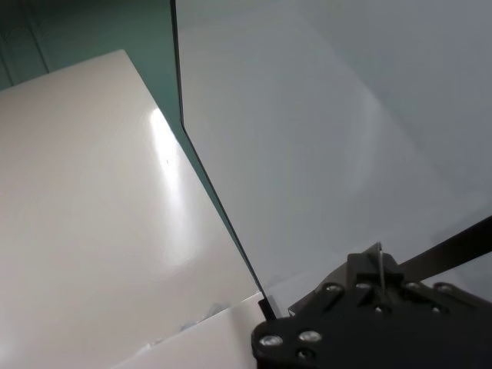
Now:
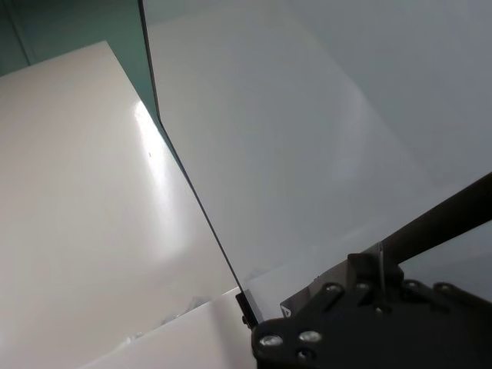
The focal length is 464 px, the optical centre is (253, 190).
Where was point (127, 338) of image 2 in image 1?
[147, 344]
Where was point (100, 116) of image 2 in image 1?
[117, 123]
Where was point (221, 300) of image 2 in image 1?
[241, 306]
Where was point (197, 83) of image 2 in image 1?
[231, 85]
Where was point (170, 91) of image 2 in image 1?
[197, 94]
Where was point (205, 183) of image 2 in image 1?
[230, 187]
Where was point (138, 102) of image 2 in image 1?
[155, 109]
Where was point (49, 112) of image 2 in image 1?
[67, 119]
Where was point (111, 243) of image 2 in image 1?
[129, 249]
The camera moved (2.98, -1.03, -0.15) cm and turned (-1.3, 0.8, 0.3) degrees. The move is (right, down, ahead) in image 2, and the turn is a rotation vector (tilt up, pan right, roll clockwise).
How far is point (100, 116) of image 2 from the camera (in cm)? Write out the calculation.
In image 1: (117, 123)
Lens distortion: small
Without the rotation = (117, 123) rotated by (1.3, -0.8, -0.3) degrees = (109, 113)
Parallax in x = 109 - 100 = 9 px, too small to triangulate
Depth ≈ 153.5 cm
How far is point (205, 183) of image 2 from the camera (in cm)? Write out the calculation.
In image 1: (230, 187)
Lens distortion: small
Without the rotation = (230, 187) rotated by (1.3, -0.8, -0.3) degrees = (223, 177)
Parallax in x = 223 - 205 = 18 px
Pixels from centre = 223 - 253 = -30 px
Depth = (focal length · move right - pixels from centre · move ahead) / parallax = (464 · 2.98 - (-30) · (-0.15)) / 18 = (1382.72 - 4.5) / 18 = 1378.22 / 18 = 76.6 cm
